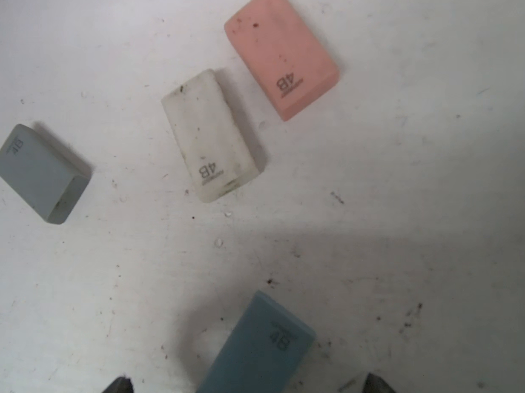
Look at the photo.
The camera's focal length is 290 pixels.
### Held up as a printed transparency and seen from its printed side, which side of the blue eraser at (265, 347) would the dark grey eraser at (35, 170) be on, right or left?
left

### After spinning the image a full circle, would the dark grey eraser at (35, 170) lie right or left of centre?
left

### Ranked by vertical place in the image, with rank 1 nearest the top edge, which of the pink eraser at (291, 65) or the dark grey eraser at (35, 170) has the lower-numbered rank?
the pink eraser

